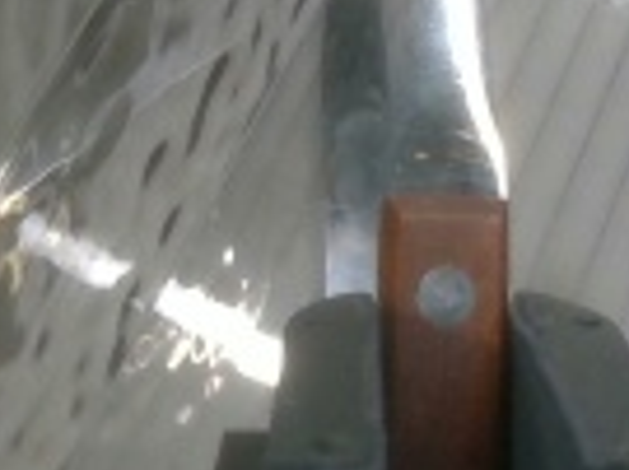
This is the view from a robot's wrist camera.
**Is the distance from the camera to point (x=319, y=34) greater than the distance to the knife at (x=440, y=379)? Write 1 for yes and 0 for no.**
1

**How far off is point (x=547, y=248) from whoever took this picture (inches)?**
Depth: 8.3 in.

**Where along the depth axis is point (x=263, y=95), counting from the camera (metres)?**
Maybe 0.221 m.

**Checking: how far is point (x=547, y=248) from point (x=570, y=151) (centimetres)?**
Somewhere around 2.4 cm.

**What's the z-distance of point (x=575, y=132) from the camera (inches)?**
Point (x=575, y=132) sits about 8.7 in away.

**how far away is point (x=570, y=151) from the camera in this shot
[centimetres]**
I'd estimate 22.1 cm.

